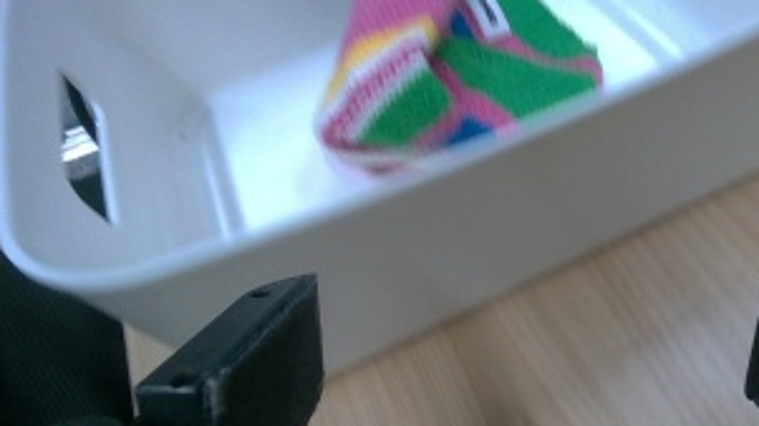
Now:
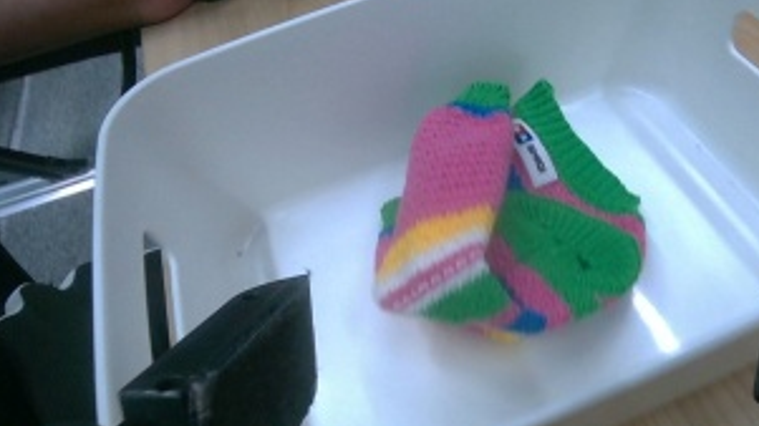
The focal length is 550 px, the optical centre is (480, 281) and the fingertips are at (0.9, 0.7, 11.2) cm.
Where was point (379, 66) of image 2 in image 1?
out of view
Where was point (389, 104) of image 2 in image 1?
out of view
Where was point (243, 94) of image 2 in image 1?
out of view
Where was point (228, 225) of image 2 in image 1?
[167, 104]
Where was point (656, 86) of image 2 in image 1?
out of view
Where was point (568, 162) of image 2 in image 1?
[521, 14]
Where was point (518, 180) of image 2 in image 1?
[467, 27]
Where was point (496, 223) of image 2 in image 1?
[440, 42]
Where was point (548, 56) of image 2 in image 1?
out of view
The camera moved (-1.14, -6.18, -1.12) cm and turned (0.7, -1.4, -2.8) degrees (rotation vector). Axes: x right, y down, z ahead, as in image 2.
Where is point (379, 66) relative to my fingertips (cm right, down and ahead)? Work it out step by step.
Match in image 1: out of view, so can't triangulate
Depth ≈ 26.3 cm
Right of the camera = (x - centre x) × depth / focal length = (379 - 480) × 26.3 / 550 = -4.8 cm
Down from the camera = (y - centre y) × depth / focal length = (66 - 281) × 26.3 / 550 = -10.3 cm
From the fingertips = (right, down, depth) - fingertips = (-4.8, -10.3, 26.3) - (0.9, 0.7, 11.2) = (-5.7, -11.0, 15.1) cm
Between the fingers? no
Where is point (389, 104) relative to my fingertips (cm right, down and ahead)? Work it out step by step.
Match in image 1: out of view, so can't triangulate
Depth ≈ 27.9 cm
Right of the camera = (x - centre x) × depth / focal length = (389 - 480) × 27.9 / 550 = -4.6 cm
Down from the camera = (y - centre y) × depth / focal length = (104 - 281) × 27.9 / 550 = -9.0 cm
From the fingertips = (right, down, depth) - fingertips = (-4.6, -9.0, 27.9) - (0.9, 0.7, 11.2) = (-5.5, -9.7, 16.7) cm
Between the fingers? no
